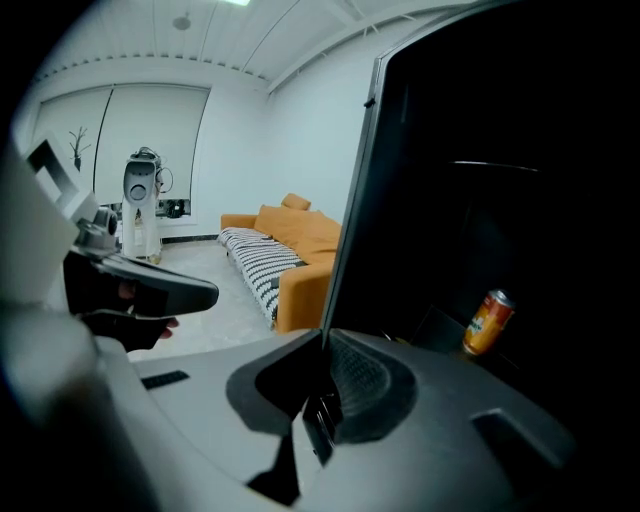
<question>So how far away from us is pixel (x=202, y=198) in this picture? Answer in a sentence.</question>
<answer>The distance between the lens and pixel (x=202, y=198) is 1.90m.</answer>
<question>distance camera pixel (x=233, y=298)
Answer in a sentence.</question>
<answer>The distance from the camera to pixel (x=233, y=298) comes out to 1.09m.</answer>
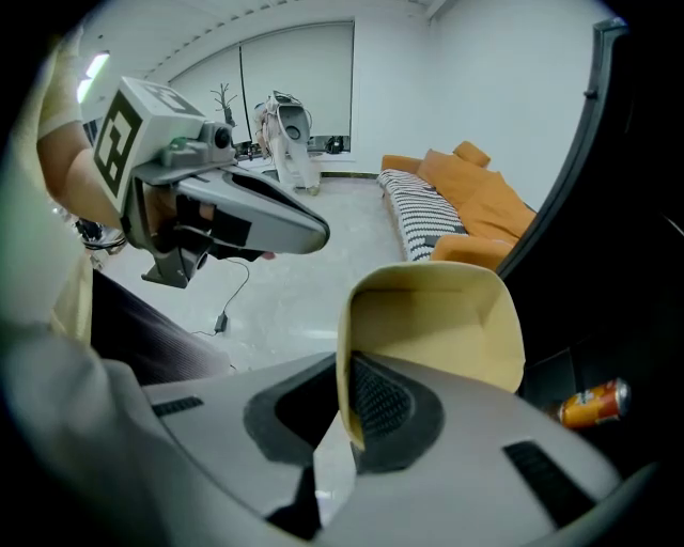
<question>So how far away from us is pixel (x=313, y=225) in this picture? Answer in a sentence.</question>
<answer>The distance between the lens and pixel (x=313, y=225) is 0.11m.</answer>
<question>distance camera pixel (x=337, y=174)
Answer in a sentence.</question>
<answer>The distance from the camera to pixel (x=337, y=174) comes out to 2.45m.</answer>
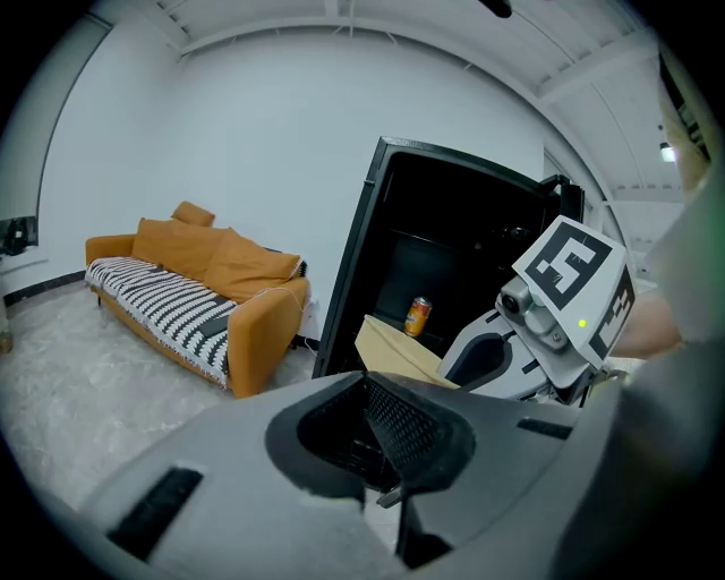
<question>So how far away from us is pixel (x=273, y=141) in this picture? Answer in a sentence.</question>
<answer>The distance between the lens and pixel (x=273, y=141) is 0.82m.</answer>
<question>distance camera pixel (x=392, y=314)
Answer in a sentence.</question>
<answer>The distance from the camera to pixel (x=392, y=314) comes out to 0.63m.</answer>
